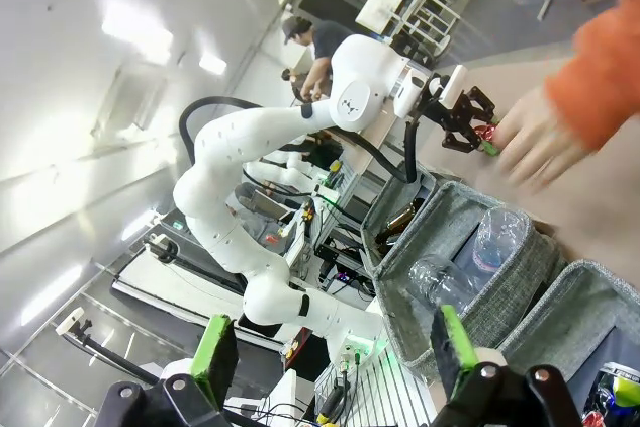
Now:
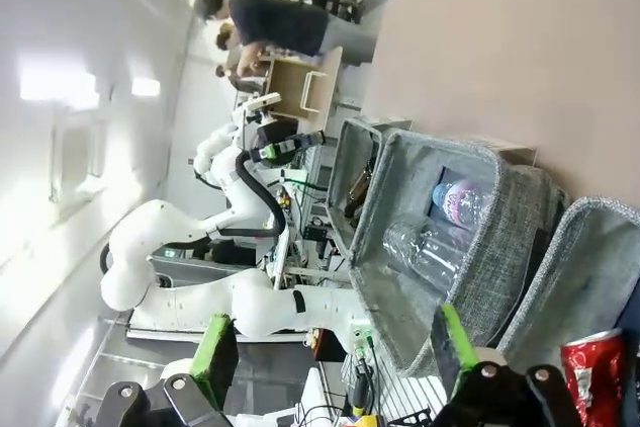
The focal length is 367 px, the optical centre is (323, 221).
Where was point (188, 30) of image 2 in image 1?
[269, 25]
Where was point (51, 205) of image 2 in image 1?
[89, 138]
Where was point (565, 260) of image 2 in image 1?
[557, 302]
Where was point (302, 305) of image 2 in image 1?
[306, 309]
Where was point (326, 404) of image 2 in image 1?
[294, 404]
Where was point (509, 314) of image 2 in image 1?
[504, 338]
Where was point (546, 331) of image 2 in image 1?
[529, 356]
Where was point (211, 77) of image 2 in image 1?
[276, 76]
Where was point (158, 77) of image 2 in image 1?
[226, 59]
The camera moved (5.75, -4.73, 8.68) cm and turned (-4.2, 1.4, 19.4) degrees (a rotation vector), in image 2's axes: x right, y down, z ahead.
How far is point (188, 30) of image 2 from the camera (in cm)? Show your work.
In image 1: (269, 25)
Lens distortion: too large to triangulate
Depth ≈ 463.9 cm
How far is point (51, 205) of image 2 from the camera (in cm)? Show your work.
In image 1: (89, 138)
Lens distortion: too large to triangulate
Depth ≈ 237.4 cm
